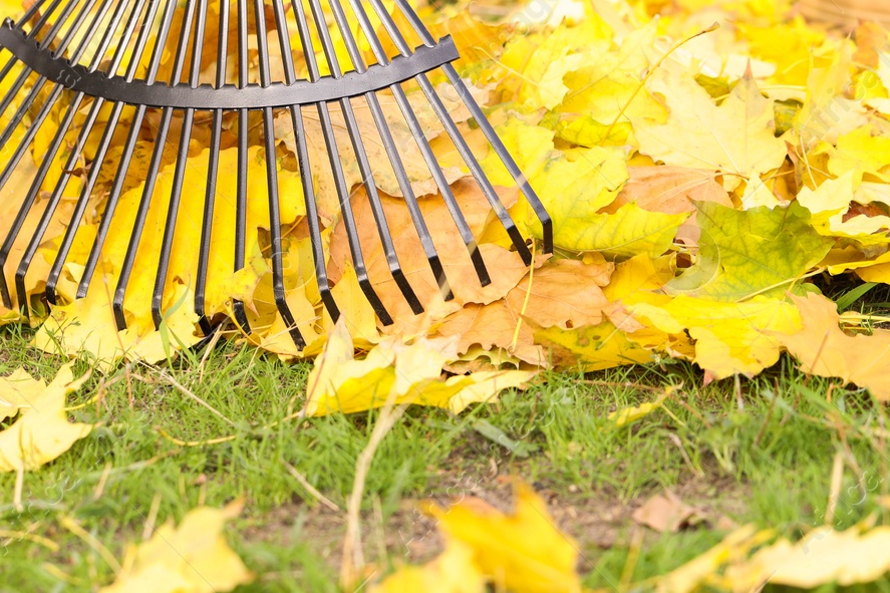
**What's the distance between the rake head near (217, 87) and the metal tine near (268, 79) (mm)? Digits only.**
31

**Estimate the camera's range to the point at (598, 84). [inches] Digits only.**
46.2

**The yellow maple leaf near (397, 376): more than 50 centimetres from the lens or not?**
yep

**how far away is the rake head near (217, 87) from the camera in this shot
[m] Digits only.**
1.081

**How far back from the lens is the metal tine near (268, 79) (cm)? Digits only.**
108.0

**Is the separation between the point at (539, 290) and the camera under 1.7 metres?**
yep

